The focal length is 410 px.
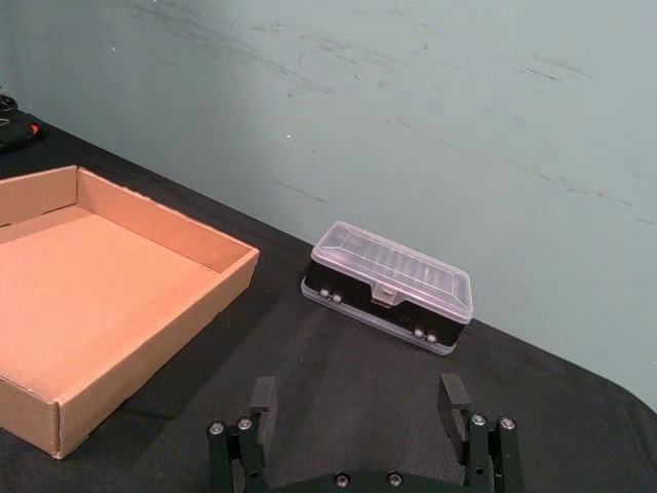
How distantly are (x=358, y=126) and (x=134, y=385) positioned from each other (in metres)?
0.550

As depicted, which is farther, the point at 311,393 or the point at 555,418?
the point at 555,418

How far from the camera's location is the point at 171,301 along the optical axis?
318 millimetres

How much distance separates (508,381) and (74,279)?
0.379 m

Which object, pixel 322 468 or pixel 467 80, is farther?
pixel 467 80

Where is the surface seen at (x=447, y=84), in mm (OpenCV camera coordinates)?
(181, -247, 611)

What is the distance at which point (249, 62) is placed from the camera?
2.306 ft

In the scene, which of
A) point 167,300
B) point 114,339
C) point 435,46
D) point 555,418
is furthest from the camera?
point 435,46

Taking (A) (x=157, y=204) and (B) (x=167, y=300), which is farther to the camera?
(A) (x=157, y=204)

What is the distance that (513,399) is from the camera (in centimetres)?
35.4

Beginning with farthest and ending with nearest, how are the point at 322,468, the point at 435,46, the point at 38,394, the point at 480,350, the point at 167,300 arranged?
the point at 435,46 → the point at 480,350 → the point at 167,300 → the point at 322,468 → the point at 38,394

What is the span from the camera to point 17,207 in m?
0.336

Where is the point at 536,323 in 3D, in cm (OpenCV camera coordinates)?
(35.8, 13.0, 69.0)

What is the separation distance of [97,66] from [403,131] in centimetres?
64.0

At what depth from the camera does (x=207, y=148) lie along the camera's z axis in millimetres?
791

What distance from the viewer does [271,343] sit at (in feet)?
1.040

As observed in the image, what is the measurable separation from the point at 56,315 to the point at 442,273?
1.082 ft

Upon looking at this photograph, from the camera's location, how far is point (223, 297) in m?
0.318

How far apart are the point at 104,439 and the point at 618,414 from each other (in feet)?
1.428

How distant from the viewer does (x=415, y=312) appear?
36.2 cm

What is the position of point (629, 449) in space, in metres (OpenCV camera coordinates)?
(0.260, 0.174, 0.345)

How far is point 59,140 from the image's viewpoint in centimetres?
50.7

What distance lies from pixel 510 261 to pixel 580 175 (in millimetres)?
166
